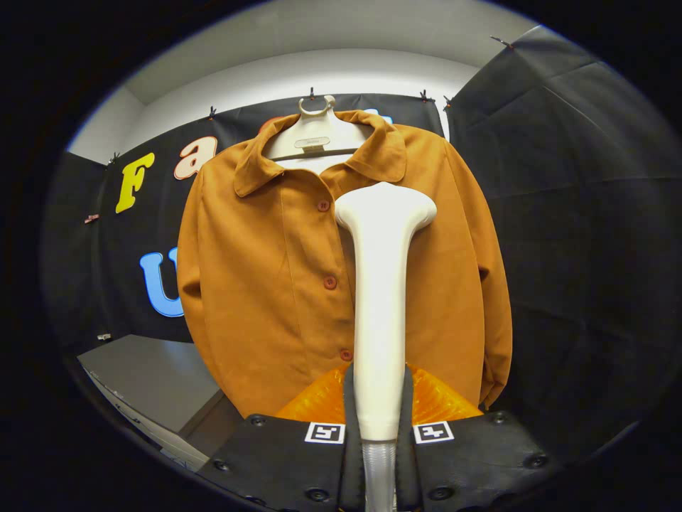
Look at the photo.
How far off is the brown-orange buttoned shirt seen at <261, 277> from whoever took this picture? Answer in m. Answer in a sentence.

I'd estimate 0.261 metres.

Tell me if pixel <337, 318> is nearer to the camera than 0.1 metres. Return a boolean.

false

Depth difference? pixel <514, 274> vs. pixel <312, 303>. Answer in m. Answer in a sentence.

It's 0.309 metres deeper.

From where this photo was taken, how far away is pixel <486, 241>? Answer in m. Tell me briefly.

Around 0.266 metres.

